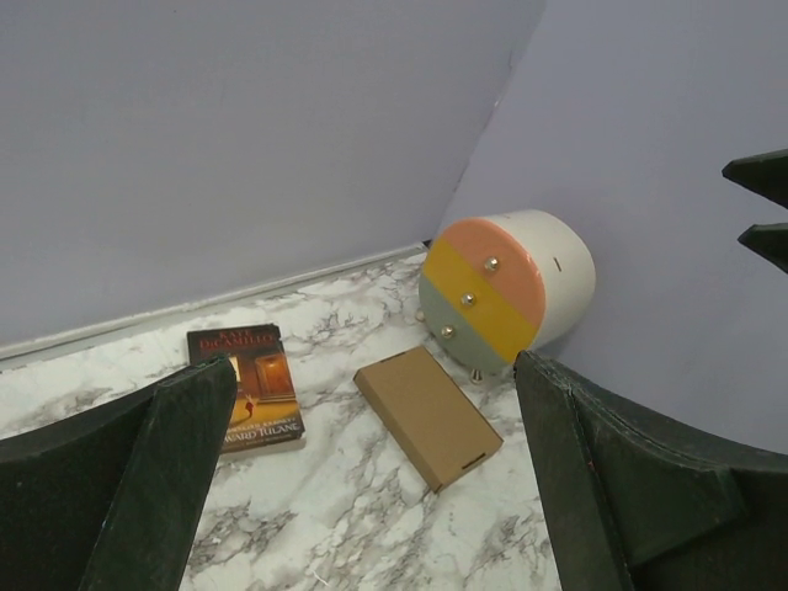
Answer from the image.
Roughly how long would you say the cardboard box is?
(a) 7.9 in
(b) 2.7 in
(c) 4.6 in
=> a
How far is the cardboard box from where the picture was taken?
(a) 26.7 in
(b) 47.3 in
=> a
